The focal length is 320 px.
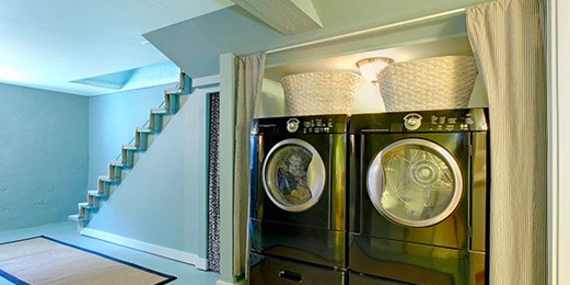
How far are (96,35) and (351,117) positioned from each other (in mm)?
2471

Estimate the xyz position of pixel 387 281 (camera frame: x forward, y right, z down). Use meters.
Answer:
(1.85, 0.60, 0.80)

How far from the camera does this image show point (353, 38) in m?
2.13

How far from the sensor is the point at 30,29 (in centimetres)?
271

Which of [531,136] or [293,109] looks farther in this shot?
[293,109]

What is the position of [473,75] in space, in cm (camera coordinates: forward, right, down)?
(185, 106, -38)

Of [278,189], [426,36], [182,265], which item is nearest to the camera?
[426,36]

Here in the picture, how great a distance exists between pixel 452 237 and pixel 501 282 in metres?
0.29

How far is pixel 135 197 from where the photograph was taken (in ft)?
12.9

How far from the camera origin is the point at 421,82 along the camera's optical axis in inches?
73.0

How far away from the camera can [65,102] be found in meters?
5.34

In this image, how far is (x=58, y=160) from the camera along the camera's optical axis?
524 cm

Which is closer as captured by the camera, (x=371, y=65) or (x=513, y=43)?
(x=513, y=43)

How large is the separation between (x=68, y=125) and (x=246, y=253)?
15.2 feet

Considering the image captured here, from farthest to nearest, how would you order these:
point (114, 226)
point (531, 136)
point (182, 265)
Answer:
point (114, 226) > point (182, 265) > point (531, 136)

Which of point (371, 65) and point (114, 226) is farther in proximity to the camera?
point (114, 226)

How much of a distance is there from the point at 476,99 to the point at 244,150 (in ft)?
5.67

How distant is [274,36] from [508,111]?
61.0 inches

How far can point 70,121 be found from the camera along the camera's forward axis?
541cm

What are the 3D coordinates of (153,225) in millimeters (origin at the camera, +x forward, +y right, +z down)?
(3725, -1563, 983)

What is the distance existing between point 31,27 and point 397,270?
11.2 ft

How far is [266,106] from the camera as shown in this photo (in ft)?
9.26

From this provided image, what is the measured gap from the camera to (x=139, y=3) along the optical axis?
2.31m
